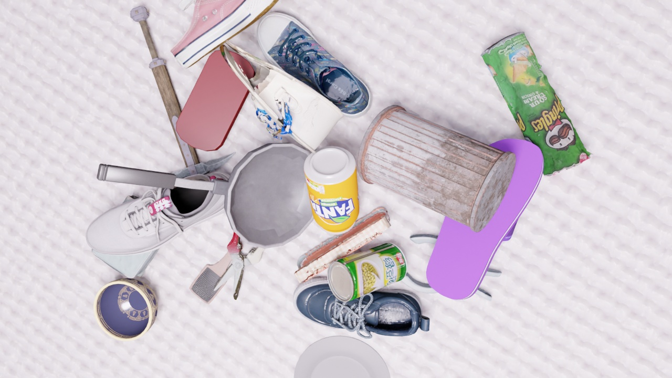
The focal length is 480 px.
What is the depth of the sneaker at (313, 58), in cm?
78.8
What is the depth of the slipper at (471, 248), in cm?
77.2
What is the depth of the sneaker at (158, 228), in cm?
79.6
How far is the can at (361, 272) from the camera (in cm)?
78.3
